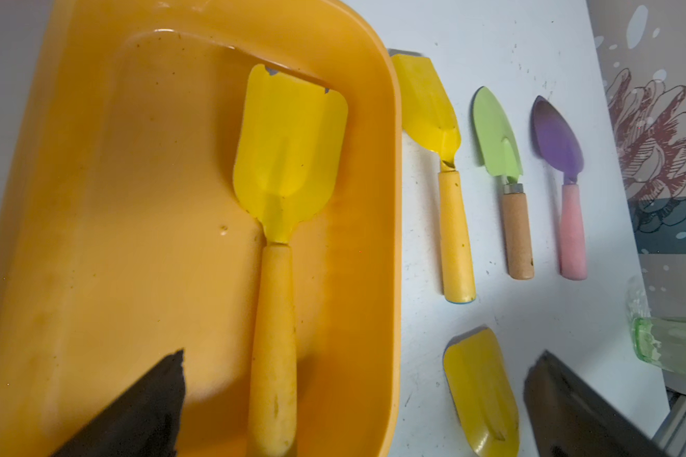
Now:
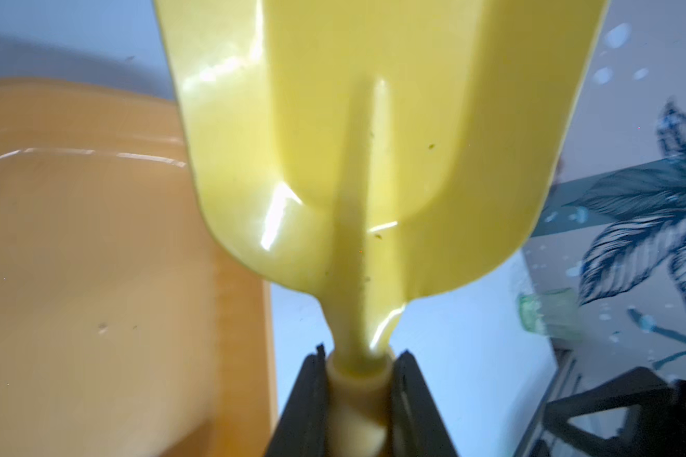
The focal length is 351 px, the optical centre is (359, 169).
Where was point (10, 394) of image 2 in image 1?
[139, 272]
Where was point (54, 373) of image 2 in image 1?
[179, 263]
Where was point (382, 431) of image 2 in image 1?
moved
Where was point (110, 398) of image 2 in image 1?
[225, 303]
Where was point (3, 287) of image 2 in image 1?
[143, 163]
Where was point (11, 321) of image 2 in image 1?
[147, 199]
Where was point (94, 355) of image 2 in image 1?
[214, 256]
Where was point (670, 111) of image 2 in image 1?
out of view
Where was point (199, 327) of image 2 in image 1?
[311, 255]
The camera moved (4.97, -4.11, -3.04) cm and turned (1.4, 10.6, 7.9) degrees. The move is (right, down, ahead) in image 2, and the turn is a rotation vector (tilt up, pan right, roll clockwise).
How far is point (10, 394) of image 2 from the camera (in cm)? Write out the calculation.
Same point in image 1: (139, 272)
Lens distortion: small, but non-square pixels can throw off triangulation
Depth ≈ 18.4 cm
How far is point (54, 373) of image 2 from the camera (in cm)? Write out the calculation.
Same point in image 1: (179, 263)
Lens distortion: small, but non-square pixels can throw off triangulation
Depth ≈ 19.7 cm
